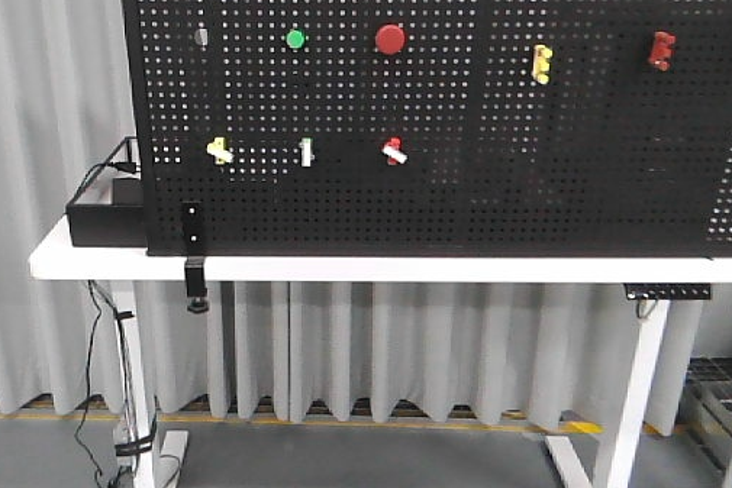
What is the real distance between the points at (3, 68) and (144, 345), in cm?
80.7
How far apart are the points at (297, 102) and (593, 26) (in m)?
0.412
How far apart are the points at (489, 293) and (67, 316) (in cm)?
116.4
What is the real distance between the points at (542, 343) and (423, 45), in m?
1.187
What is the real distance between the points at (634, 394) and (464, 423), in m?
0.625
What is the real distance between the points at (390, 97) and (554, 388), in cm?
127.1
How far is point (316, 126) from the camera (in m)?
1.016
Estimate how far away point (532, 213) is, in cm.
108.1
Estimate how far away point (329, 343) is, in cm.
198.3
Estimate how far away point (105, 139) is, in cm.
179.4
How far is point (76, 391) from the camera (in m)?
2.066
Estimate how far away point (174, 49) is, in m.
0.975
